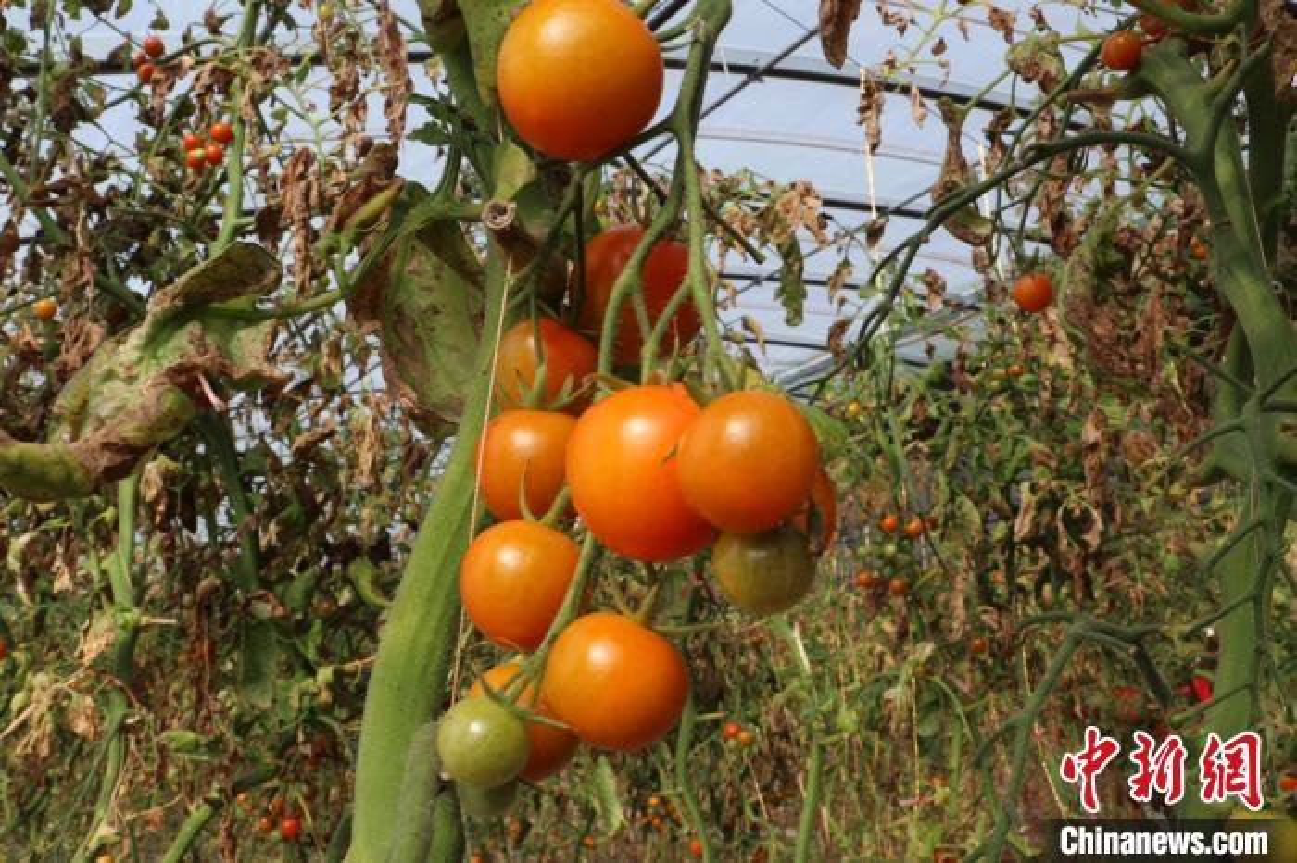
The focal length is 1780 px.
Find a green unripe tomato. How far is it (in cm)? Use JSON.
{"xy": [764, 569], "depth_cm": 42.2}
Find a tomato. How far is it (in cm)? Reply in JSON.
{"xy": [636, 475], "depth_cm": 42.6}
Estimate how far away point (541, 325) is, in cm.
50.2
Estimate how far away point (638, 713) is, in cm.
44.7
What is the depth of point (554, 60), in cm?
44.5
